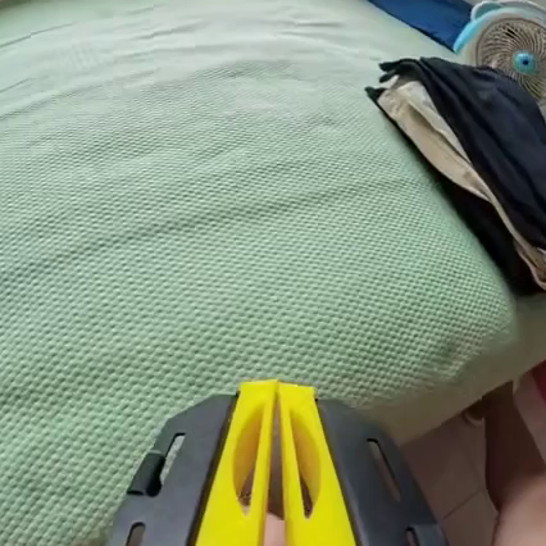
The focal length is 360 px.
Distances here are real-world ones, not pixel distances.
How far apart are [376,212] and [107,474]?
33.9 cm

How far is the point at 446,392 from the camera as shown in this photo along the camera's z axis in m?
0.303

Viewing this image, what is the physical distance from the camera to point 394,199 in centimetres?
39.1

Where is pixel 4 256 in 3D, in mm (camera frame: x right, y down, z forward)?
(-221, -31, 261)

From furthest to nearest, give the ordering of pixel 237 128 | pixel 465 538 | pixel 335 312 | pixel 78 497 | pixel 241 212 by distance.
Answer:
pixel 465 538 > pixel 237 128 > pixel 241 212 > pixel 335 312 > pixel 78 497

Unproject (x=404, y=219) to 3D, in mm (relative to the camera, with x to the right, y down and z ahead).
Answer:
(135, -62, 374)

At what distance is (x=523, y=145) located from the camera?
0.358m

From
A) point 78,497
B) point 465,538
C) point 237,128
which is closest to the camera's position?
point 78,497

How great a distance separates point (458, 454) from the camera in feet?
2.229

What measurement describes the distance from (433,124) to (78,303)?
413mm

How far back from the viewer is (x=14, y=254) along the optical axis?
0.867 ft

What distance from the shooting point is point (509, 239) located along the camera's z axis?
1.117 feet

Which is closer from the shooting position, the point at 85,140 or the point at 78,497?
the point at 78,497

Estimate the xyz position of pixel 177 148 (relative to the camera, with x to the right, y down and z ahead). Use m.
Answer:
(-0.098, -0.136, 0.379)

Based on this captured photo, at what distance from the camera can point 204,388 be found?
236mm

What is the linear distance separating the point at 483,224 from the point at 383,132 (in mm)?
184

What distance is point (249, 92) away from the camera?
0.473 m

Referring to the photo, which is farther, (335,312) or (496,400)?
(496,400)

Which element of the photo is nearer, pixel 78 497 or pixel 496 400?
pixel 78 497

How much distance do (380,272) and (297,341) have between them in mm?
108

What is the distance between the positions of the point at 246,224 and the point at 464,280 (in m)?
0.219

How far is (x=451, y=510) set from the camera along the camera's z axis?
0.599m

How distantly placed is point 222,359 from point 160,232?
0.417 ft
